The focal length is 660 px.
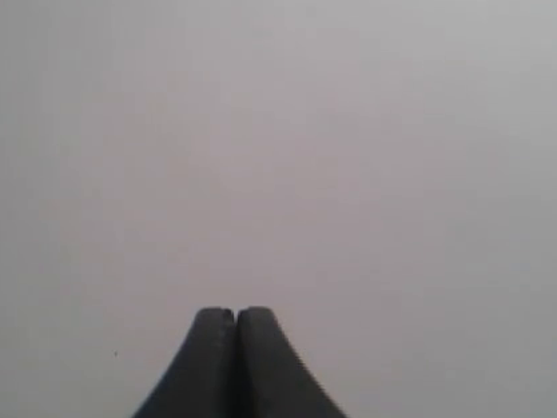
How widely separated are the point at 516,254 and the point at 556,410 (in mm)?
81

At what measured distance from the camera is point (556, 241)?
14.10 inches

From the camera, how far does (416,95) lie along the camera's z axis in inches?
14.17

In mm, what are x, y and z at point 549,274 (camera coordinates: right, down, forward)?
(140, 33, 358)

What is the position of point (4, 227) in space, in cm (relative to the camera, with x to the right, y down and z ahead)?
(-15.6, 1.1, 36.7)

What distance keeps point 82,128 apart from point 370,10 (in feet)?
0.57

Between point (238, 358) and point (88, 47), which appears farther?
point (88, 47)

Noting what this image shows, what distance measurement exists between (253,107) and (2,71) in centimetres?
14.7

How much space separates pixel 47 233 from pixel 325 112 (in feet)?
0.56

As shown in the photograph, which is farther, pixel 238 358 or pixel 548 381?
pixel 548 381

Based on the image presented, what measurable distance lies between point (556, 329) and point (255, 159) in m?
0.18

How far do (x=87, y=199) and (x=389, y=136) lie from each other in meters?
0.17

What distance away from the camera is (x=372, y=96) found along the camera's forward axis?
14.20 inches

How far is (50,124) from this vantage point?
1.200 feet

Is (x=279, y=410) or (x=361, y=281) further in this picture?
(x=361, y=281)

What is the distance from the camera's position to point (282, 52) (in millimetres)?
362

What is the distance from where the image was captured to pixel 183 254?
1.193 ft

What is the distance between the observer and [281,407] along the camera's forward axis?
0.08 metres

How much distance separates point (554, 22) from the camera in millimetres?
358

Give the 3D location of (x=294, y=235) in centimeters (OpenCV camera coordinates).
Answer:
(0.9, 1.4, 36.2)

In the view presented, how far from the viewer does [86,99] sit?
1.198 feet
